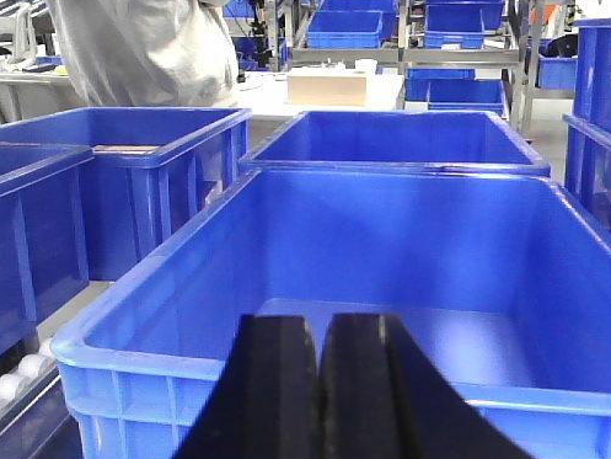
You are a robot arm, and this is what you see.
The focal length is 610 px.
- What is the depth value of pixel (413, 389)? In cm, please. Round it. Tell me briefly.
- Pixel (413, 389) lies at roughly 9 cm from the camera.
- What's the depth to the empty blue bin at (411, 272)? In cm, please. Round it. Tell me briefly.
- The distance between the lens and the empty blue bin at (411, 272) is 68 cm.
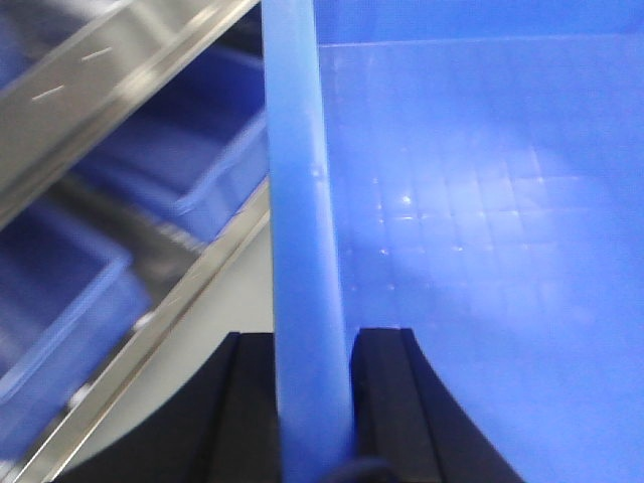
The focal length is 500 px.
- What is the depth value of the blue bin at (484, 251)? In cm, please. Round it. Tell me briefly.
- The blue bin at (484, 251) lies at roughly 28 cm from the camera.
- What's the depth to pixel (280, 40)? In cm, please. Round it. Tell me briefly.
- The distance between the lens and pixel (280, 40) is 11 cm.
